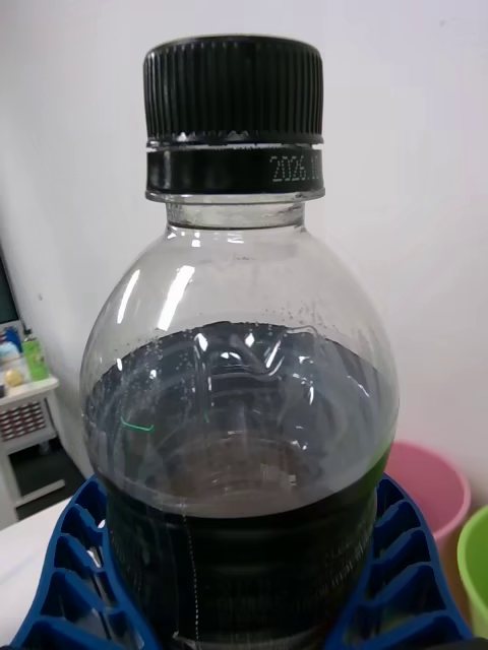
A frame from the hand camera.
<question>I want the depth gap: how far behind pixel (360, 79) is pixel (341, 252)? Give it in millimetres. Tell me briefly.</question>
<answer>About 82 mm further away.</answer>
<question>Give me the depth of pixel (88, 306). Give it in millimetres. Tell me briefly.</question>
<answer>Approximately 1369 mm.</answer>
<question>At what distance from the camera does pixel (405, 462) appear? Give it in millimetres. Tell me briefly.</question>
<answer>Estimated at 409 mm.</answer>
<question>distance from camera to pixel (45, 532)? Give it in millimetres. Tell me briefly.</question>
<answer>Depth: 752 mm.</answer>
<question>Tell me the distance from the camera to pixel (97, 293). Give it in millimetres. Tell me briefly.</question>
<answer>Approximately 1251 mm.</answer>
<question>How far does pixel (73, 471) lie from the point of view of this shot? Give it in millimetres. Tell me briefly.</question>
<answer>About 2620 mm from the camera.</answer>
